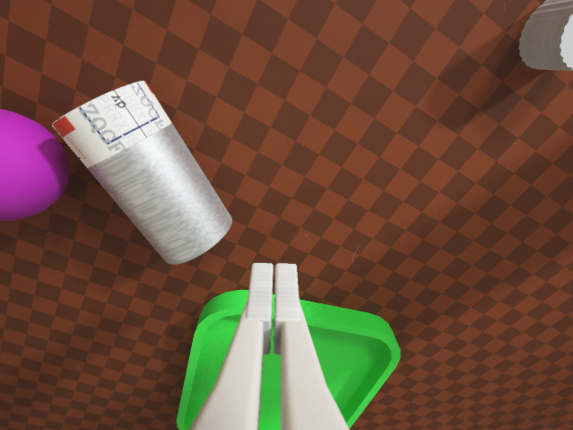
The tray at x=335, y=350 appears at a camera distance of 18.6cm.
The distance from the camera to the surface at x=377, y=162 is 12.8cm.
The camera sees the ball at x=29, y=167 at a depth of 9.6cm.
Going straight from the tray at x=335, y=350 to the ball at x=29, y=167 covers 18.1cm.
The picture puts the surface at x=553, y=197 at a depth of 13.9cm.
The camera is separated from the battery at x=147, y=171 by 9.5cm.
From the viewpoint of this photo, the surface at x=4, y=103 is 11.2cm away.
